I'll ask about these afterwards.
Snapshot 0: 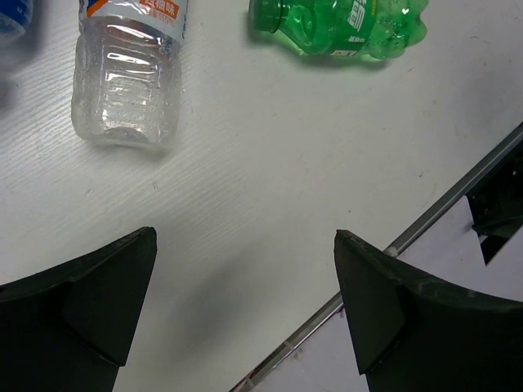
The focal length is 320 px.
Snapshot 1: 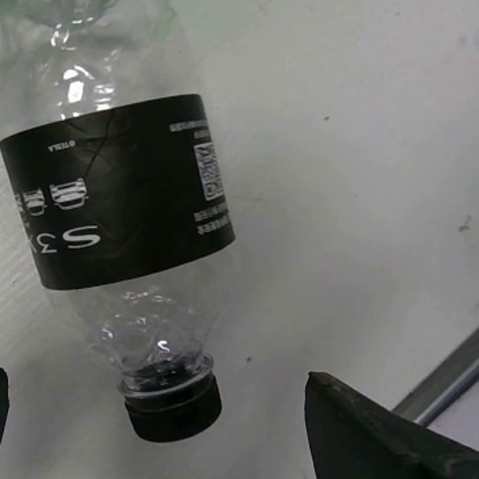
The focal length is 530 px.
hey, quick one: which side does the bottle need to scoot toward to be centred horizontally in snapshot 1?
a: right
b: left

a

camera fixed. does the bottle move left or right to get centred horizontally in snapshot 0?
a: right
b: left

b

